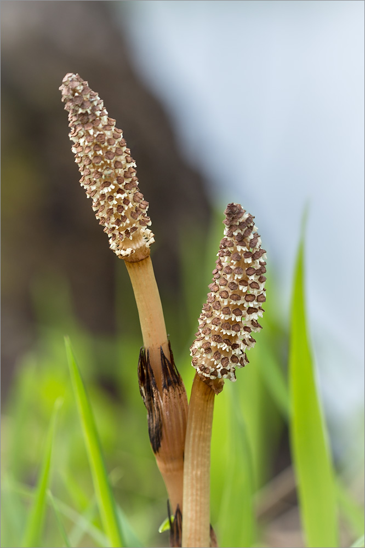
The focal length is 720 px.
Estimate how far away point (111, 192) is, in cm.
10.9
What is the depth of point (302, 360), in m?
0.150
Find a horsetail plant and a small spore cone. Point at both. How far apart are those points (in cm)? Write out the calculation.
Horsetail plant: at (135, 253), depth ≈ 11.4 cm
Small spore cone: at (107, 171), depth ≈ 10.6 cm
Offset across the image ≈ 1.2 cm
Depth offset = 11.4 − 10.6 = 0.8 cm
Straight-line distance = √(offset across the image² + depth offset²) = √(1.2² + 0.8²) = 1.4 cm
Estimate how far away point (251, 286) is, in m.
0.106
